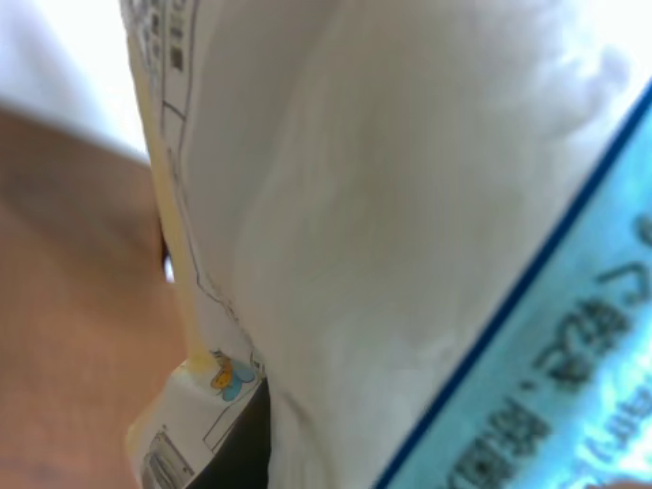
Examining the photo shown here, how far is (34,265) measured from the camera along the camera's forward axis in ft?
1.32

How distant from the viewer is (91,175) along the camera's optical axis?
477 mm

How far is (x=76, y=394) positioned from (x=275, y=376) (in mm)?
400

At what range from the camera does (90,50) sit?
39.4 centimetres

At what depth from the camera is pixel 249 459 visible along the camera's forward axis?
60 millimetres

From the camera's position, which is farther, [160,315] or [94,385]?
[160,315]

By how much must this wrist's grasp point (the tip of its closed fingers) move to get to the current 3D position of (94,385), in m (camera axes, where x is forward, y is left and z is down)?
(0.304, 0.211, 0.097)

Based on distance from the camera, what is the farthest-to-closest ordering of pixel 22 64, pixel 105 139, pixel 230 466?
pixel 105 139 > pixel 22 64 > pixel 230 466

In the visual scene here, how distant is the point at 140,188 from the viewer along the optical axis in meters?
0.52

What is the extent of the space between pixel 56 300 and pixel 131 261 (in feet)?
0.29

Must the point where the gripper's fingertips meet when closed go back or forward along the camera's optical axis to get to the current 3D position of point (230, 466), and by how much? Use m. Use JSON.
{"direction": "back", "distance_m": 0.037}

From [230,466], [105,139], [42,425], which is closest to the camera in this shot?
[230,466]

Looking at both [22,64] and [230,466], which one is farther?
[22,64]

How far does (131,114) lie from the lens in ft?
1.53

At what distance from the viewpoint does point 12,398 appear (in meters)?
0.35

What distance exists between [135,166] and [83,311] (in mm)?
193

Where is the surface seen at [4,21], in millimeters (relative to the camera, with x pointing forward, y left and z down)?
(359, 274, -191)

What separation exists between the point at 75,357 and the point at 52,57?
0.28 meters

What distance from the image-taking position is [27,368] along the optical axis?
0.37 meters

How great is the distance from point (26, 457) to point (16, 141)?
30.1cm

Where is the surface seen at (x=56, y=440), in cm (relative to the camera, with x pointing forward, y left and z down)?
(36.1, 23.0, 16.7)

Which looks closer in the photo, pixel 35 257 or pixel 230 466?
pixel 230 466

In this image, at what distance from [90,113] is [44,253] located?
158mm

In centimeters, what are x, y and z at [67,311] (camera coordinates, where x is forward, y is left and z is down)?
(40.7, 24.7, 6.4)

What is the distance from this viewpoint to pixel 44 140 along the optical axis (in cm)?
45.4

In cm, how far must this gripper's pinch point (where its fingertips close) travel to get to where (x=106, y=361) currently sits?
38.9

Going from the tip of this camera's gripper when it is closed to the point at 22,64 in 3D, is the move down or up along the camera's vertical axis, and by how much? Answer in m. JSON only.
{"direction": "up", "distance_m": 0.203}
